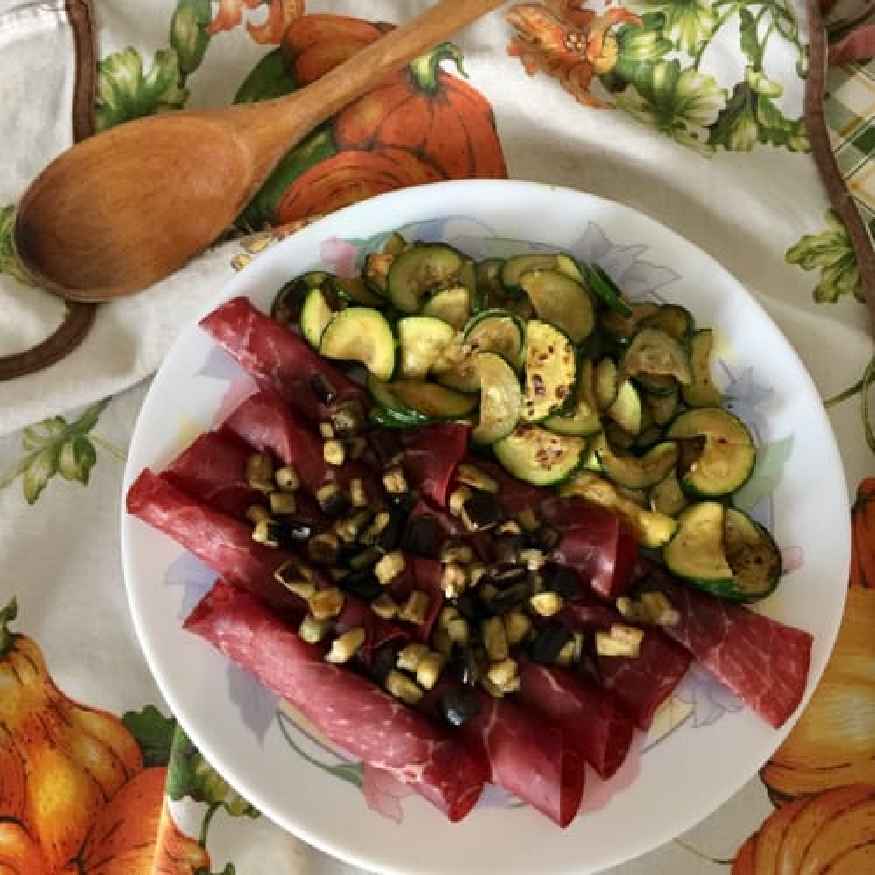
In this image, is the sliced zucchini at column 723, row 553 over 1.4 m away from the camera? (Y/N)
N
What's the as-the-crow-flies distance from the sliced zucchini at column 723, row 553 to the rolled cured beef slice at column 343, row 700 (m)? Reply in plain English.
Close to 0.145 m.
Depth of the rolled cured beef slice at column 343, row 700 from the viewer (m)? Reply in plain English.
Approximately 0.539 m.
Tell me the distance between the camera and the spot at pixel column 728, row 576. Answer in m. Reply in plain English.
Approximately 0.552 m.
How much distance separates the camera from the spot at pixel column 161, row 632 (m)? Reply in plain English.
It's about 0.558 m away.
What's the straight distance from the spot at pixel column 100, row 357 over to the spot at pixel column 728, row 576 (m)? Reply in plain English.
It's about 0.253 m.
